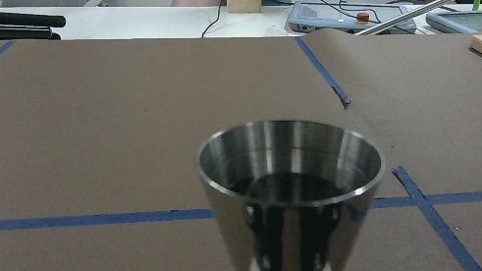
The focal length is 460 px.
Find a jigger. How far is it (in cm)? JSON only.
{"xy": [291, 185], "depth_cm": 19.6}
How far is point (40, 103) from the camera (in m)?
0.449
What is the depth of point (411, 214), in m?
0.298
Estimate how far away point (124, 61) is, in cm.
56.7
